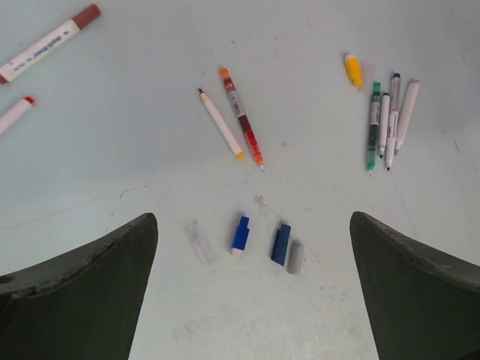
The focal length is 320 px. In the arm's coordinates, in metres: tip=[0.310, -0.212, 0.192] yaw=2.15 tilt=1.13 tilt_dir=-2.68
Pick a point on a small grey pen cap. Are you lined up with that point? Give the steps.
Small grey pen cap: pixel (295, 258)
Going straight down, the gripper lands at: (212, 239)
Gap right in the picture ≈ 0.087 m
Gap up in the picture ≈ -0.019 m
Picture right, in the arm's axes = (cos(yaw), sin(yaw)) = (cos(2.15), sin(2.15)) = (-0.547, 0.837)
Picture up, in the arm's axes = (-sin(yaw), cos(yaw)) = (-0.837, -0.547)
Move = gap right × picture right + gap up × picture up = 0.087 × (-0.547, 0.837) + (-0.019) × (-0.837, -0.547) = (-0.032, 0.083) m
New position = tip + move = (0.310, -0.212) + (-0.032, 0.083) = (0.278, -0.129) m
Distance to move = √((-0.032)² + 0.083²) = 0.089 m
Lined up (within 0.02 m)? 0.089 ≥ 0.02, so no
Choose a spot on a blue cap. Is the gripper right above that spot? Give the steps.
Blue cap: pixel (280, 247)
Going straight down, the gripper lands at: (212, 239)
Gap right in the picture ≈ 0.068 m
Gap up in the picture ≈ -0.006 m
Picture right, in the arm's axes = (cos(yaw), sin(yaw)) = (cos(2.15), sin(2.15)) = (-0.547, 0.837)
Picture up, in the arm's axes = (-sin(yaw), cos(yaw)) = (-0.837, -0.547)
Move = gap right × picture right + gap up × picture up = 0.068 × (-0.547, 0.837) + (-0.006) × (-0.837, -0.547) = (-0.032, 0.060) m
New position = tip + move = (0.310, -0.212) + (-0.032, 0.060) = (0.278, -0.152) m
Distance to move = √((-0.032)² + 0.060²) = 0.068 m
Lined up (within 0.02 m)? 0.068 ≥ 0.02, so no
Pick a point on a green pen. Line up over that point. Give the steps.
Green pen: pixel (375, 109)
Going straight down, the gripper lands at: (212, 239)
Gap right in the picture ≈ 0.194 m
Gap up in the picture ≈ 0.160 m
Picture right, in the arm's axes = (cos(yaw), sin(yaw)) = (cos(2.15), sin(2.15)) = (-0.547, 0.837)
Picture up, in the arm's axes = (-sin(yaw), cos(yaw)) = (-0.837, -0.547)
Move = gap right × picture right + gap up × picture up = 0.194 × (-0.547, 0.837) + 0.160 × (-0.837, -0.547) = (-0.240, 0.075) m
New position = tip + move = (0.310, -0.212) + (-0.240, 0.075) = (0.070, -0.137) m
Distance to move = √((-0.240)² + 0.075²) = 0.251 m
Lined up to begin with (within 0.02 m)? 0.251 ≥ 0.02, so no
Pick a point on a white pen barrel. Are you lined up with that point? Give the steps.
White pen barrel: pixel (22, 106)
Going straight down, the gripper lands at: (212, 239)
Gap right in the picture ≈ -0.183 m
Gap up in the picture ≈ 0.121 m
Picture right, in the arm's axes = (cos(yaw), sin(yaw)) = (cos(2.15), sin(2.15)) = (-0.547, 0.837)
Picture up, in the arm's axes = (-sin(yaw), cos(yaw)) = (-0.837, -0.547)
Move = gap right × picture right + gap up × picture up = -0.183 × (-0.547, 0.837) + 0.121 × (-0.837, -0.547) = (-0.001, -0.219) m
New position = tip + move = (0.310, -0.212) + (-0.001, -0.219) = (0.309, -0.431) m
Distance to move = √((-0.001)² + (-0.219)²) = 0.219 m
Lined up (within 0.02 m)? 0.219 ≥ 0.02, so no
